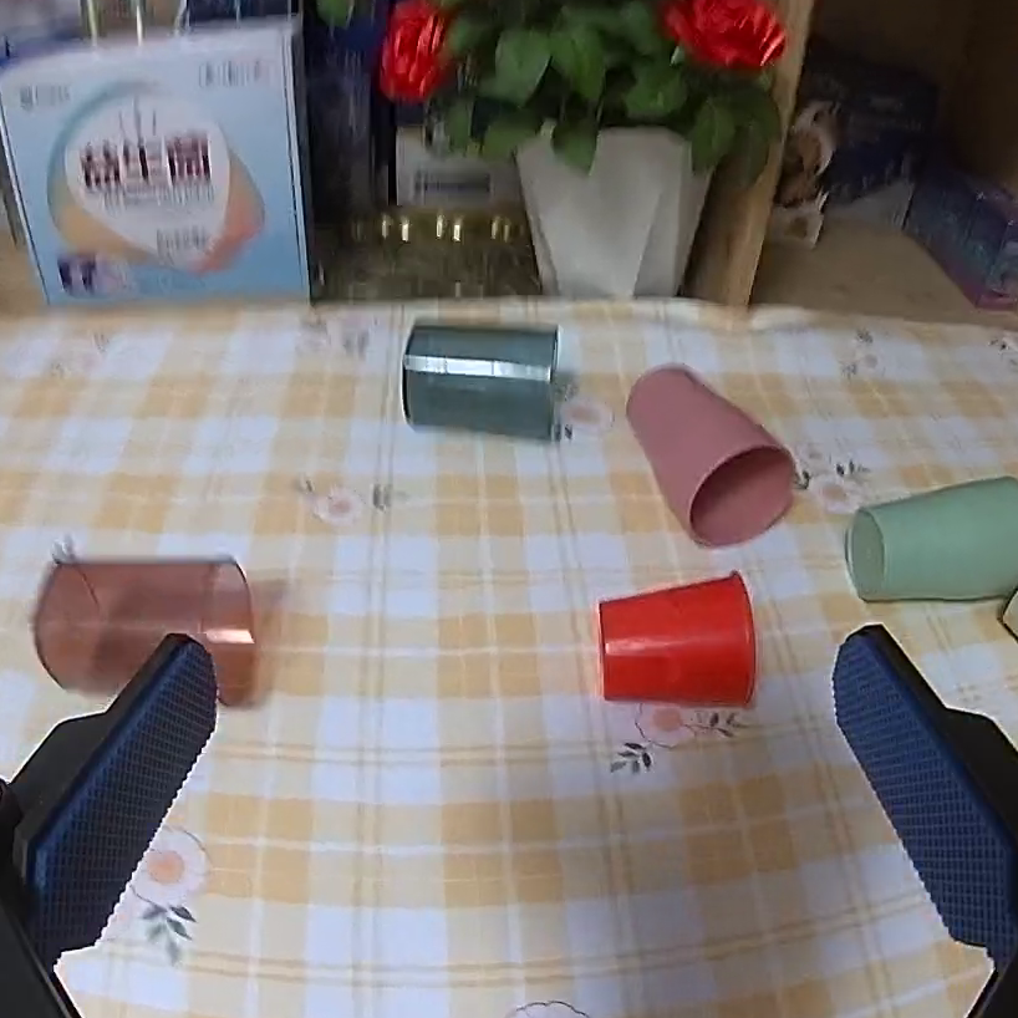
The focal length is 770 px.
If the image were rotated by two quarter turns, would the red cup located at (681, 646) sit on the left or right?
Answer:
left
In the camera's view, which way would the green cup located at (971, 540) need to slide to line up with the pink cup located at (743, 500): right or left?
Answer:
left
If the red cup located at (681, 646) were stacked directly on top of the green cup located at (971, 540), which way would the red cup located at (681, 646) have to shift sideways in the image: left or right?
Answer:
right
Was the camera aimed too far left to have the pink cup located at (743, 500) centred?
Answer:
yes
